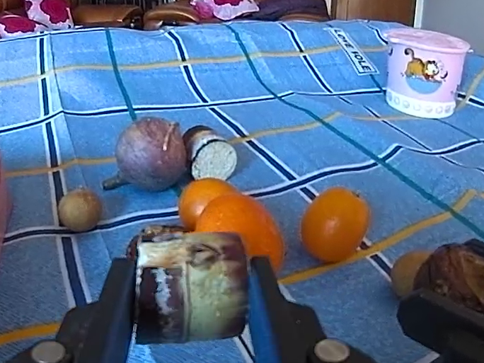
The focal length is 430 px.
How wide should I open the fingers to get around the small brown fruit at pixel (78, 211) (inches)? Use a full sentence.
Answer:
Measured across, the small brown fruit at pixel (78, 211) comes to 1.0 inches.
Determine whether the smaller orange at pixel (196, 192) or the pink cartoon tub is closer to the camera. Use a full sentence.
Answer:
Of the smaller orange at pixel (196, 192) and the pink cartoon tub, the one in front from the camera's view is the smaller orange.
